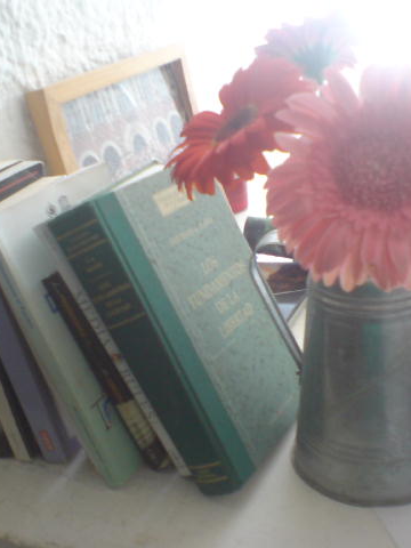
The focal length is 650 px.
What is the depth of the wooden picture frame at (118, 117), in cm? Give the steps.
Endpoints: (37, 141), (189, 94)
Actual size ≈ 20.0 cm
Apparent size = √((189 − 37)² + (141 − 94)²) = 159 px
Depth = focal length × actual size ÷ apparent size = 650 × 20.0 ÷ 159 = 81.8 cm
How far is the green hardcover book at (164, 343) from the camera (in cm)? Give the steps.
Endpoints: (109, 187), (259, 469)
Actual size ≈ 23.9 cm
Apparent size = √((259 − 109)² + (469 − 187)²) = 319 px
Depth = focal length × actual size ÷ apparent size = 650 × 23.9 ÷ 319 = 48.7 cm
